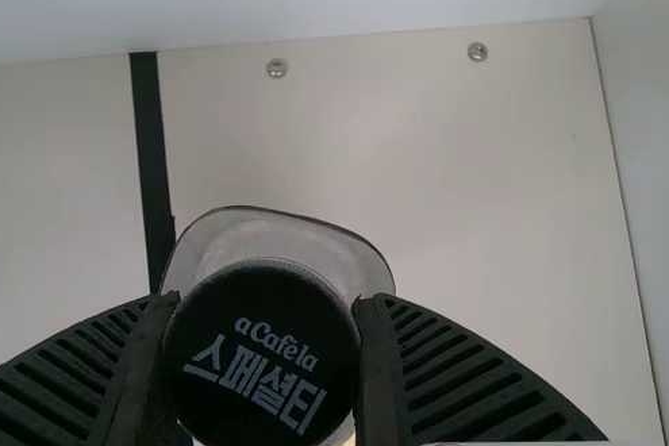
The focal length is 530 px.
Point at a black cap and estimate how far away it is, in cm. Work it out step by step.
Location: (261, 342)
Edges: (164, 360), (357, 360)
Size in the image = 357 - 164 = 193 px
True size ≈ 3.6 cm
Depth = focal length * true size / size in the image = 530 * 3.6 / 193 = 9.9 cm
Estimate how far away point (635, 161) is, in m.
0.346
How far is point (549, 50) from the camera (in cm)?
36.9
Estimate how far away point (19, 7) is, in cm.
29.8
